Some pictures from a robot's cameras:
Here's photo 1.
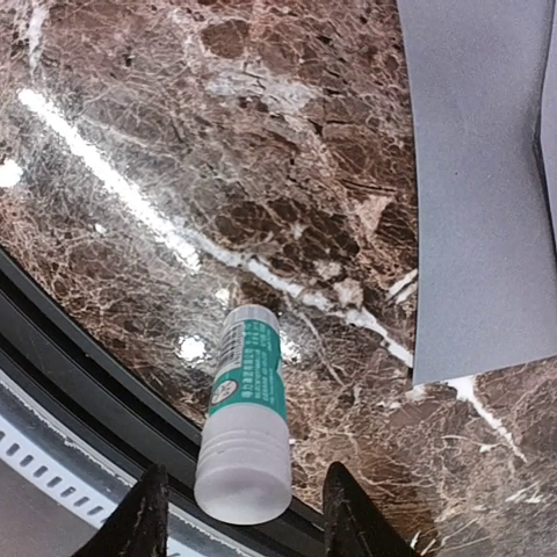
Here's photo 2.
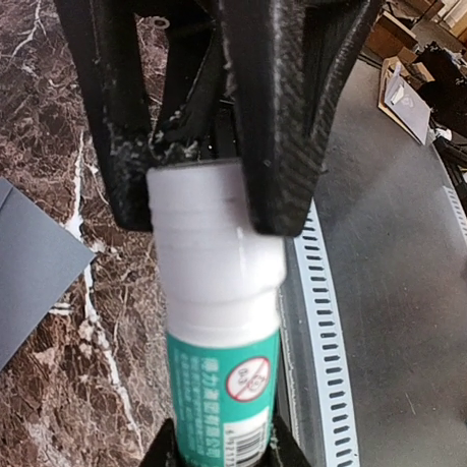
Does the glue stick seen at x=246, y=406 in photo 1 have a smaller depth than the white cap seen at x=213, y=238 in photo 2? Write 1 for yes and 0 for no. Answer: 0
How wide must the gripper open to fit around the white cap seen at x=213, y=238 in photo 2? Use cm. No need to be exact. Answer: 2
